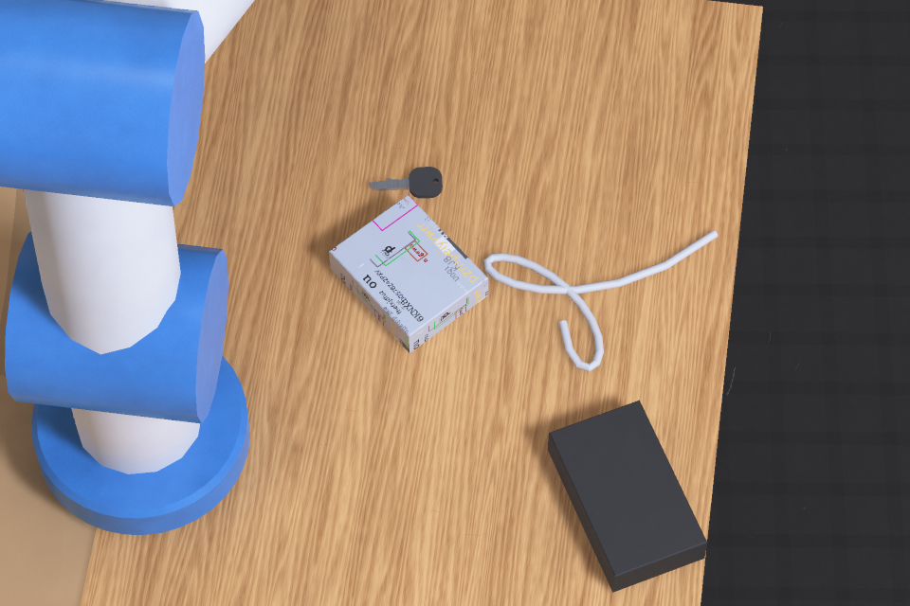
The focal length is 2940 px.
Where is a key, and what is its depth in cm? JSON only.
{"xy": [414, 183], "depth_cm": 204.8}
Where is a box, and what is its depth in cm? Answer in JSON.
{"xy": [409, 273], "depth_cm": 198.9}
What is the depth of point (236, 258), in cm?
202.4
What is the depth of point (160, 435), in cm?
187.0
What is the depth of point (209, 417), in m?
1.928
